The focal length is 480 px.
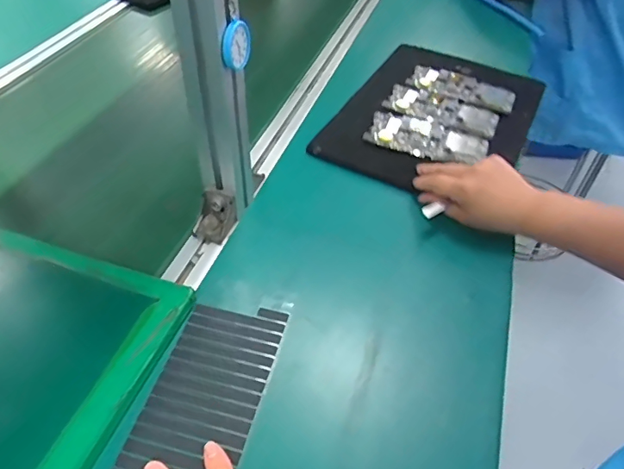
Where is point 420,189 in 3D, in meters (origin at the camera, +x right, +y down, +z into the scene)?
(0.124, -0.052, 0.553)

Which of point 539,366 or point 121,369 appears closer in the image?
point 121,369

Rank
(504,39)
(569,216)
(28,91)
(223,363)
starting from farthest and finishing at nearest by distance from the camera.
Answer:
(504,39) > (28,91) > (569,216) > (223,363)

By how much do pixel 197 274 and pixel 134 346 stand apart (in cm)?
10.1

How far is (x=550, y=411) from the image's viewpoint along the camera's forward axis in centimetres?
112.4

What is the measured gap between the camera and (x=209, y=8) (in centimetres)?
37.6

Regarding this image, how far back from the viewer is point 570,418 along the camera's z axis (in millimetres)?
1109

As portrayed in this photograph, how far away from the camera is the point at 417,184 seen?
0.557 metres

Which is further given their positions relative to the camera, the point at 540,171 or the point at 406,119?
the point at 540,171

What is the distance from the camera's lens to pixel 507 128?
0.636 metres

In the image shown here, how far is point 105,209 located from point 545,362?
0.962m

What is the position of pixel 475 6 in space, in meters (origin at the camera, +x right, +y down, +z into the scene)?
(0.306, -0.428, 0.909)

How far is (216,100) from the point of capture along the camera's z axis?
1.437ft

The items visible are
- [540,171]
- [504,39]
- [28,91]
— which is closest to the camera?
[28,91]

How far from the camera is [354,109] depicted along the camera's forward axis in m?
0.655

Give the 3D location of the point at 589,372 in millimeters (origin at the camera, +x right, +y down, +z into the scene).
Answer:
(605, 301, 1055)

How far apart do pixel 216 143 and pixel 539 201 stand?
0.325 m

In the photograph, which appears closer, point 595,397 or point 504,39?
point 504,39

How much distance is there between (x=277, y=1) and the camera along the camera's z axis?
3.471 feet

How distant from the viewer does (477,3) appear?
90.1cm

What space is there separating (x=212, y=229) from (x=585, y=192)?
4.840 feet

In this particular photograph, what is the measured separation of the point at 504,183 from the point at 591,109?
560mm

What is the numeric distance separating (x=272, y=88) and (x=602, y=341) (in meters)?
0.964
